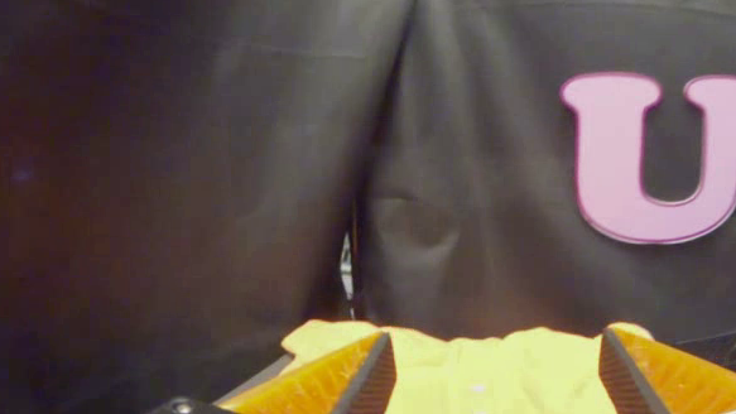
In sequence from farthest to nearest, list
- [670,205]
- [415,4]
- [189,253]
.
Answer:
[415,4]
[670,205]
[189,253]

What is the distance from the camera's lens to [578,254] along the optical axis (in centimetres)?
56.4

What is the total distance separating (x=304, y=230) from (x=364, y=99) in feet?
0.71

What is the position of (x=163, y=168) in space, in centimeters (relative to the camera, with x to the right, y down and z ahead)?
(-20.2, -3.4, 36.5)

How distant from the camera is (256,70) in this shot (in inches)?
17.04

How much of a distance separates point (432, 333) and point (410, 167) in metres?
0.32

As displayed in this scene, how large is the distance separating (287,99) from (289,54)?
61 mm

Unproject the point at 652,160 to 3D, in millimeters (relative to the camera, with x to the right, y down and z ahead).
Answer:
(412, -72, 500)

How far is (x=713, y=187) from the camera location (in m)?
0.46

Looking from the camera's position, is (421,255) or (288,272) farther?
(421,255)

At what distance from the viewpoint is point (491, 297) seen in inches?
24.95

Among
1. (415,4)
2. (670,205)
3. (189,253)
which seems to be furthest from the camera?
(415,4)

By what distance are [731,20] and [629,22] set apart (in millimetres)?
189

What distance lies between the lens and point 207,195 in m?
0.41

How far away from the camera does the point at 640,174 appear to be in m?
0.51

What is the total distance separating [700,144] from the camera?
0.46 metres

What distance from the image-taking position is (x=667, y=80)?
0.47 metres

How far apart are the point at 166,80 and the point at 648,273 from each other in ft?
2.28

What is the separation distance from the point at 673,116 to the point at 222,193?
61.6 cm

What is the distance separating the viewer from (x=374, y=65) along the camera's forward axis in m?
0.56

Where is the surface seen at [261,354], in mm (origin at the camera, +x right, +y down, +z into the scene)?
(-138, 197, 456)

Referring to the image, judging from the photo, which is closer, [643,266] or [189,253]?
[189,253]
